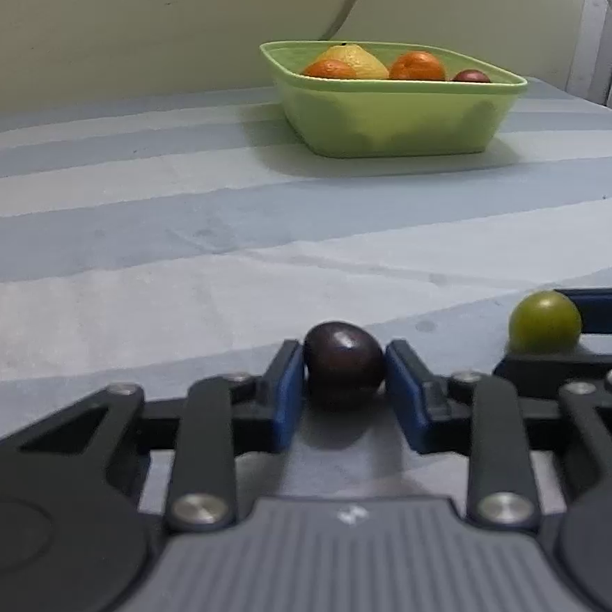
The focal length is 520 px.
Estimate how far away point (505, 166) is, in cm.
34.0
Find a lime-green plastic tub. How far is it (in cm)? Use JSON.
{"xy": [345, 118], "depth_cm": 30.5}
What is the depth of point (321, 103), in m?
0.299
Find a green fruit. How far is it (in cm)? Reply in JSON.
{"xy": [546, 322], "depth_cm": 17.2}
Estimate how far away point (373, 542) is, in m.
0.052
